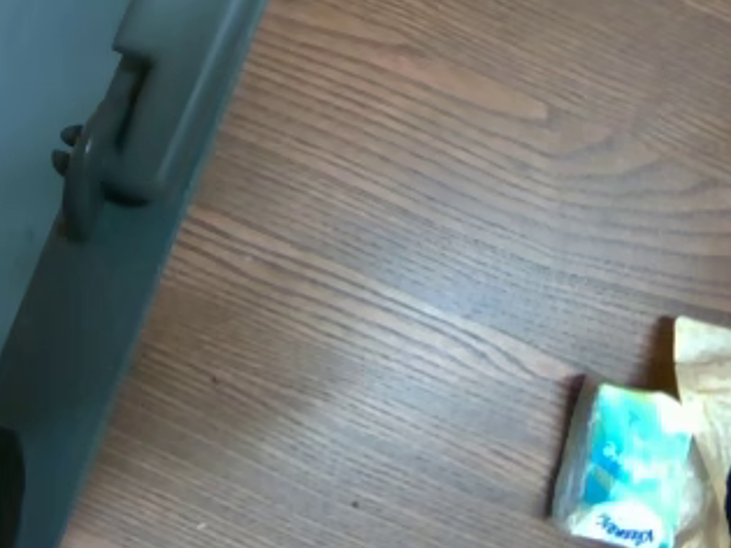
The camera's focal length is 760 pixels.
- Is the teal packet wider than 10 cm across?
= nope
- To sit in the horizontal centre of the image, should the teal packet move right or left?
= left
